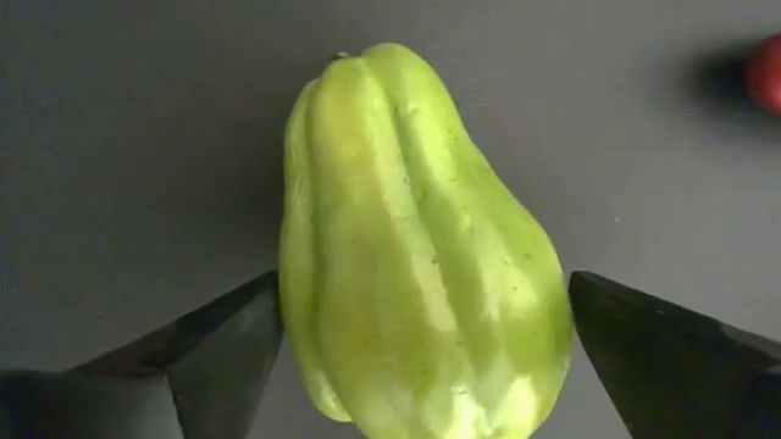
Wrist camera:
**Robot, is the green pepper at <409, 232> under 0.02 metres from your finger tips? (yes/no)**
No

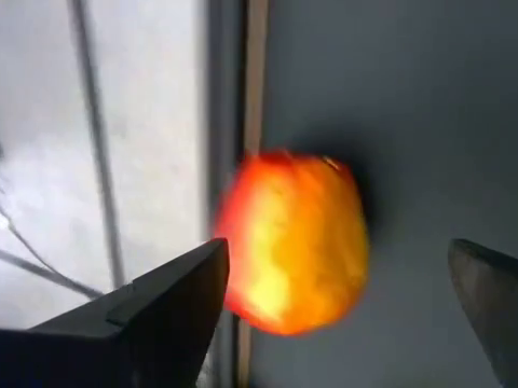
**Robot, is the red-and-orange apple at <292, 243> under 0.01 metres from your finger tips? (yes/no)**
No

